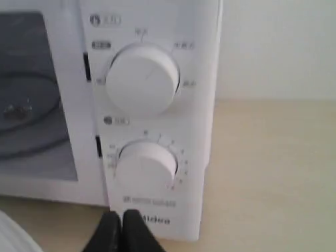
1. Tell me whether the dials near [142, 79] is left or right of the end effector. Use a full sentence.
With the gripper as reference, the dials near [142, 79] sits to the right.
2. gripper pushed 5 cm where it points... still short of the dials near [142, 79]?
Yes
